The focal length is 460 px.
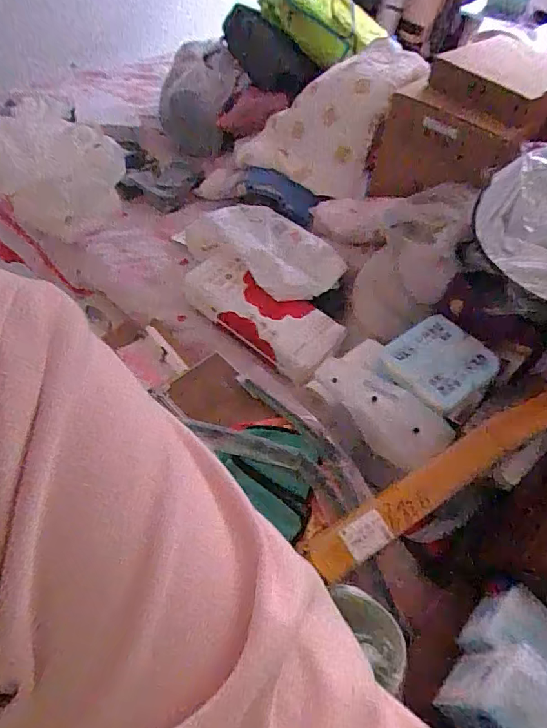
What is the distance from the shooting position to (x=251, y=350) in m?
1.206

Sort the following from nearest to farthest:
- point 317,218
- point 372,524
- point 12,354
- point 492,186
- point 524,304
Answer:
point 12,354 → point 372,524 → point 524,304 → point 492,186 → point 317,218

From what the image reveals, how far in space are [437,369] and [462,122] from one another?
2.231 feet

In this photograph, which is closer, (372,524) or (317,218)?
(372,524)

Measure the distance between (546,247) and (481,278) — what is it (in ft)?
0.439

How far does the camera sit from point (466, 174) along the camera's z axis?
1326 millimetres

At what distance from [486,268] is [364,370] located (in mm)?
356

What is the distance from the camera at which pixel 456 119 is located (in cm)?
116.6

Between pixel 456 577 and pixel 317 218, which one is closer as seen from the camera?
pixel 456 577

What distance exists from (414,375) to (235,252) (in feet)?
1.948

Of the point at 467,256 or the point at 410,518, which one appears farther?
the point at 467,256

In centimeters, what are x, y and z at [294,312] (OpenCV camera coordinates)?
(5.4, -13.5, 119.2)

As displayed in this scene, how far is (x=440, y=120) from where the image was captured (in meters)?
1.175

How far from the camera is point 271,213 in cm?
130.0

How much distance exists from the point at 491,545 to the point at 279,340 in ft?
2.095

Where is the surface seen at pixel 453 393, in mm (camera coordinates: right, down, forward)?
(365, 60, 931)

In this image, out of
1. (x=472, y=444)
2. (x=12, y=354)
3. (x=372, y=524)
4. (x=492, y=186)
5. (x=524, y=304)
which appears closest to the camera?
(x=12, y=354)

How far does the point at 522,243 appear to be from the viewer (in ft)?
3.178

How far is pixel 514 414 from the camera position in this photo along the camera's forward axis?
913mm

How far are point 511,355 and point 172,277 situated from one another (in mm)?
917

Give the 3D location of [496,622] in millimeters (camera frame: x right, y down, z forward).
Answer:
(334, 388, 688)

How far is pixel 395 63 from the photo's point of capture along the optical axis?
1327 mm

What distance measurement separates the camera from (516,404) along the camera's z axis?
3.103ft
